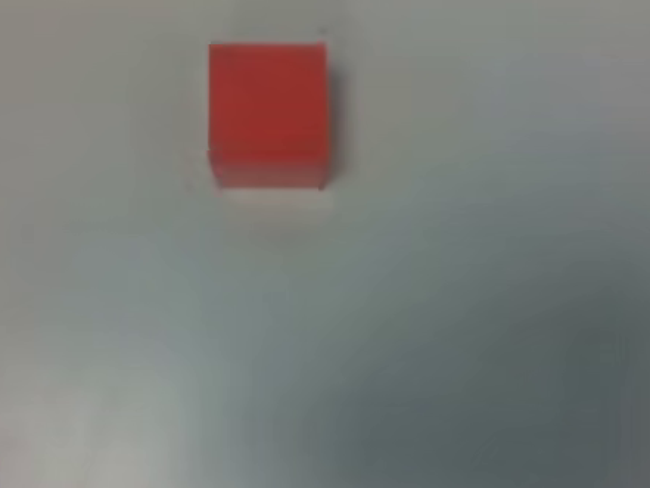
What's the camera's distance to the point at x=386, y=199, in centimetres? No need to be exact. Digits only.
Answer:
31
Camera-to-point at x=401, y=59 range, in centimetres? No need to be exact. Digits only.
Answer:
32
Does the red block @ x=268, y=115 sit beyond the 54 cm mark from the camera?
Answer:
no
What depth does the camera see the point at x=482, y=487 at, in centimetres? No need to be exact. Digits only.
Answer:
29
